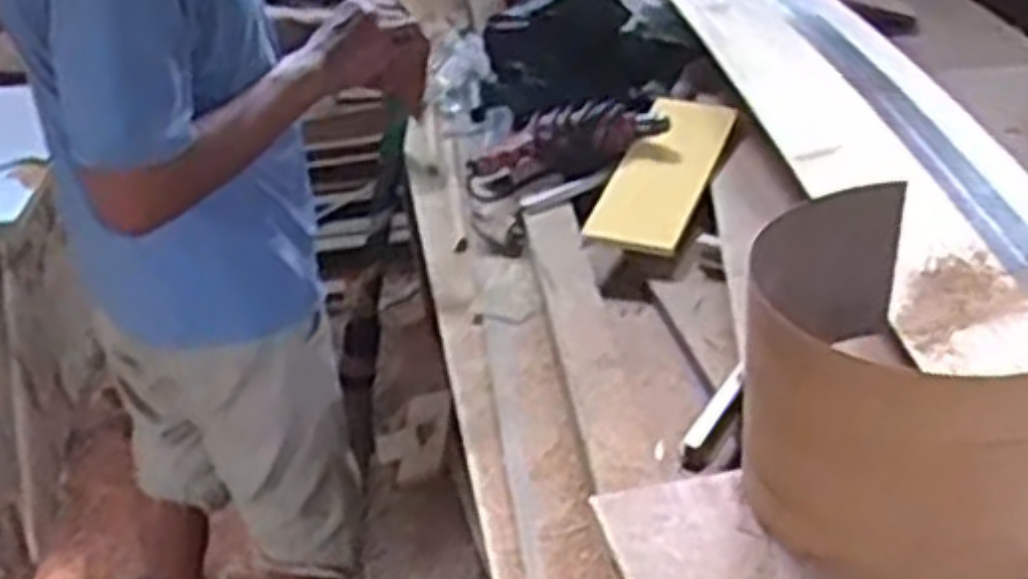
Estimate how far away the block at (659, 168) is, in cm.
160.9
